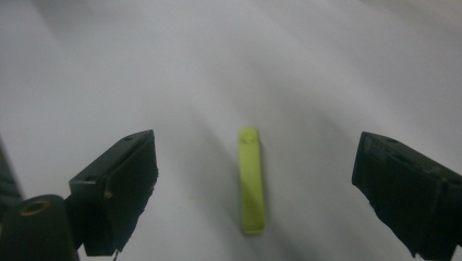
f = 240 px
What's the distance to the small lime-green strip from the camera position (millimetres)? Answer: 148 millimeters
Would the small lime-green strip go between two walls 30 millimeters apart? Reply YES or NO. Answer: YES
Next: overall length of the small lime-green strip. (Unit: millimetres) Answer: 67 millimeters
